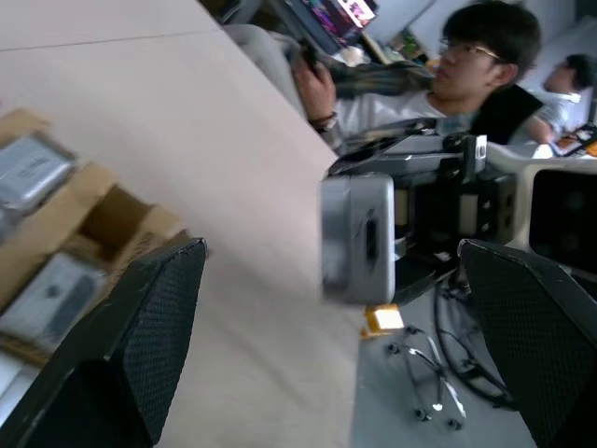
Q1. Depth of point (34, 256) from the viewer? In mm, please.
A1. roughly 155 millimetres

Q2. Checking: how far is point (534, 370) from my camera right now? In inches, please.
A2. roughly 3 inches

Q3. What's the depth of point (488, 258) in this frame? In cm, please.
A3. roughly 9 centimetres

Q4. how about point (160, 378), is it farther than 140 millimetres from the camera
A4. no

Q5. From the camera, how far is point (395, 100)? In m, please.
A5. roughly 1.01 metres

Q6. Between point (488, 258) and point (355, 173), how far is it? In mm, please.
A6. roughly 53 millimetres

